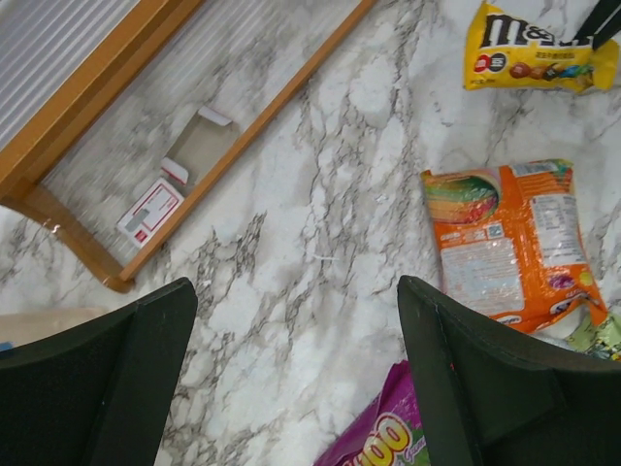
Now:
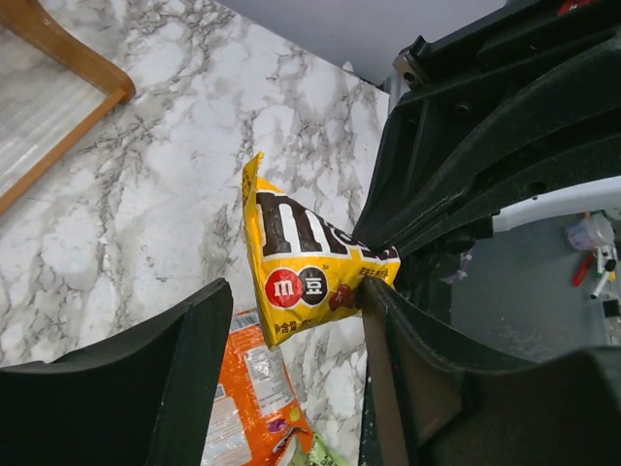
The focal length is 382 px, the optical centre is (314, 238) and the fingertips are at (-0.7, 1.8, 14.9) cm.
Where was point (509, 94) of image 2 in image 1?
out of view
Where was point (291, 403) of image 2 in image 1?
[582, 265]
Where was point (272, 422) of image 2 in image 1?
[555, 277]
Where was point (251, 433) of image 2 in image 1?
[528, 281]
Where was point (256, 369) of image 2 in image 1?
[544, 216]
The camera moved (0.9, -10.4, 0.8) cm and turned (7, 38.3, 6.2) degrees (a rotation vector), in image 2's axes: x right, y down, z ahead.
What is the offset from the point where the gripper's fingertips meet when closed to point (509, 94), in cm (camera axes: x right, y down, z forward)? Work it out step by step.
Match in image 1: out of view, so can't triangulate
Depth ≈ 14.2 cm
Right of the camera ≈ 7.4 cm
Down from the camera ≈ -5.4 cm
Offset = (right, down, depth) - fingertips = (7.4, -5.4, 14.2) - (-0.7, 1.8, 14.9) = (8.1, -7.2, -0.7) cm
Between the fingers? no
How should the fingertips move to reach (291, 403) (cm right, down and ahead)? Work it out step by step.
Match in image 1: (582, 265)
Lens distortion: small
Without the rotation = (582, 265) rotated by (-7, -38.3, -6.2) degrees = (297, 293)
Parallax in y = 293 - 403 = -110 px
Pixels from centre = 293 - 238 = 55 px
Depth = (focal length * move down - pixels from centre * move ahead) / parallax = (382 * (-10.4) - 55 * 0.8) / (-110) = (-3972.8 - 44) / (-110) = -4016.8 / (-110) = 36.5 cm
Right of the camera = (x - centre x) * depth / focal length = (291 - 314) * 36.5 / 382 = -2.2 cm
Down from the camera = (y - centre y) * depth / focal length = (403 - 238) * 36.5 / 382 = 15.8 cm
Offset = (right, down, depth) - fingertips = (-2.2, 15.8, 36.5) - (-0.7, 1.8, 14.9) = (-1.5, 14.0, 21.6) cm
Between the fingers? no
